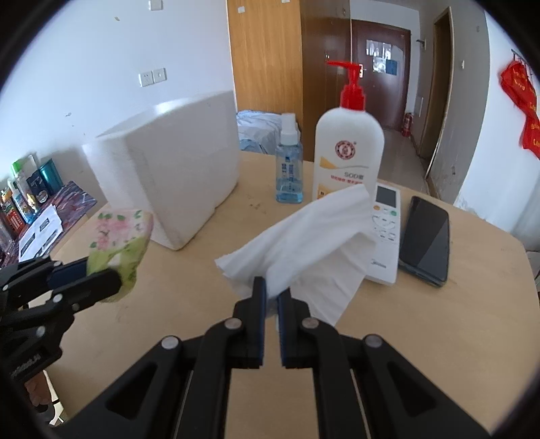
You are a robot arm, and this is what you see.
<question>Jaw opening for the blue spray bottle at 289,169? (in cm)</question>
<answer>Around 3.6 centimetres, I'd say.</answer>
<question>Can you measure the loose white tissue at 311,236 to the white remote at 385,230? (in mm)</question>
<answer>Close to 162 millimetres.</answer>
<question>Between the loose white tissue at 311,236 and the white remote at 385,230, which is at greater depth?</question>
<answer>I'd go with the white remote.</answer>
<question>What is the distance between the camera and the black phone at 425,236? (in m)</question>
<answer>Depth: 0.223 metres.</answer>
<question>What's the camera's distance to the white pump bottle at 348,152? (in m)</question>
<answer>0.203 metres or so.</answer>
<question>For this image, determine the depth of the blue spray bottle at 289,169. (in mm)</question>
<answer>That's 269 millimetres.</answer>
